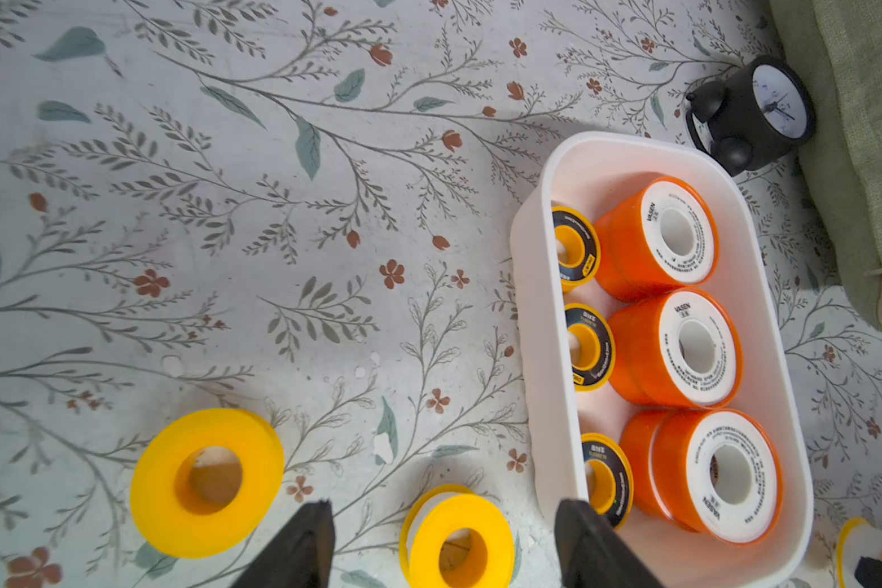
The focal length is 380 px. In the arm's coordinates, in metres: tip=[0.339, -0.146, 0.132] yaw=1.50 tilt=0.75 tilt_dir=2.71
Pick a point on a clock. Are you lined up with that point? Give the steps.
Clock: pixel (757, 114)
Spot straight below the gripper: (383, 454)
Offset right in the picture ≈ 0.302 m
Offset up in the picture ≈ 0.250 m
Picture right, in the arm's axes = (cos(yaw), sin(yaw)) = (cos(1.50), sin(1.50)) = (0.071, 0.997)
Picture up, in the arm's axes = (-sin(yaw), cos(yaw)) = (-0.997, 0.071)
Move = offset right * picture right + offset up * picture up = 0.302 * (0.071, 0.997) + 0.250 * (-0.997, 0.071) = (-0.228, 0.319) m
New position = tip + move = (0.339, -0.146) + (-0.228, 0.319) = (0.111, 0.173) m
Length of the move = sqrt((-0.228)^2 + 0.319^2) = 0.392 m
Lined up (within 0.02 m)? 0.392 >= 0.02, so no
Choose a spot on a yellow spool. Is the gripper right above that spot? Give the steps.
Yellow spool: pixel (189, 525)
Spot straight below the gripper: (383, 454)
Offset right in the picture ≈ -0.086 m
Offset up in the picture ≈ -0.022 m
Picture right, in the arm's axes = (cos(yaw), sin(yaw)) = (cos(1.50), sin(1.50)) = (0.071, 0.997)
Picture up, in the arm's axes = (-sin(yaw), cos(yaw)) = (-0.997, 0.071)
Move = offset right * picture right + offset up * picture up = -0.086 * (0.071, 0.997) + (-0.022) * (-0.997, 0.071) = (0.016, -0.087) m
New position = tip + move = (0.339, -0.146) + (0.016, -0.087) = (0.355, -0.233) m
Length of the move = sqrt(0.016^2 + (-0.087)^2) = 0.088 m
Lined up (within 0.02 m)? 0.088 >= 0.02, so no
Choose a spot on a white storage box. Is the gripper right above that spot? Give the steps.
White storage box: pixel (599, 167)
Spot straight below the gripper: (383, 454)
Offset right in the picture ≈ 0.131 m
Offset up in the picture ≈ 0.171 m
Picture right, in the arm's axes = (cos(yaw), sin(yaw)) = (cos(1.50), sin(1.50)) = (0.071, 0.997)
Picture up, in the arm's axes = (-sin(yaw), cos(yaw)) = (-0.997, 0.071)
Move = offset right * picture right + offset up * picture up = 0.131 * (0.071, 0.997) + 0.171 * (-0.997, 0.071) = (-0.161, 0.143) m
New position = tip + move = (0.339, -0.146) + (-0.161, 0.143) = (0.178, -0.003) m
Length of the move = sqrt((-0.161)^2 + 0.143^2) = 0.215 m
Lined up (within 0.02 m)? 0.215 >= 0.02, so no
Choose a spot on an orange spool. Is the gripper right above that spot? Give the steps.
Orange spool: pixel (659, 231)
Spot straight below the gripper: (383, 454)
Offset right in the picture ≈ 0.163 m
Offset up in the picture ≈ 0.126 m
Picture right, in the arm's axes = (cos(yaw), sin(yaw)) = (cos(1.50), sin(1.50)) = (0.071, 0.997)
Picture up, in the arm's axes = (-sin(yaw), cos(yaw)) = (-0.997, 0.071)
Move = offset right * picture right + offset up * picture up = 0.163 * (0.071, 0.997) + 0.126 * (-0.997, 0.071) = (-0.114, 0.171) m
New position = tip + move = (0.339, -0.146) + (-0.114, 0.171) = (0.225, 0.025) m
Length of the move = sqrt((-0.114)^2 + 0.171^2) = 0.206 m
Lined up (within 0.02 m)? 0.206 >= 0.02, so no
